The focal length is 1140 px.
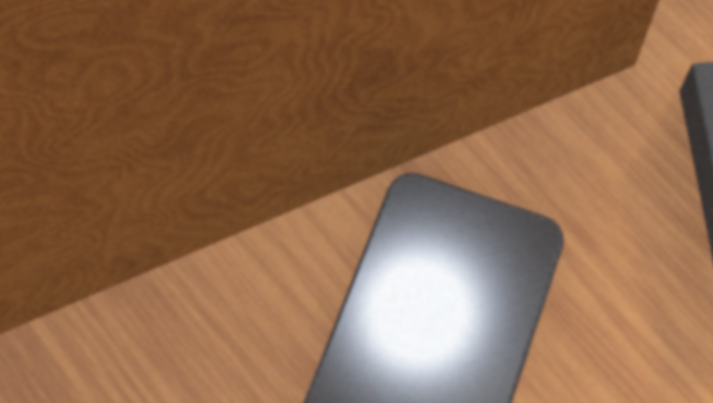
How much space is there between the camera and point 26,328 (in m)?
0.457

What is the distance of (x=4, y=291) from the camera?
0.418 m

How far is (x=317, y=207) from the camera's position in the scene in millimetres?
463

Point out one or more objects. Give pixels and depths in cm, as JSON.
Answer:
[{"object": "phone", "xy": [413, 387], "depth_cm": 43.0}]

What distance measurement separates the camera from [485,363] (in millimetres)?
430

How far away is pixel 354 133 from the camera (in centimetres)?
41.4

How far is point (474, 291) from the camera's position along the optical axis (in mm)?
439
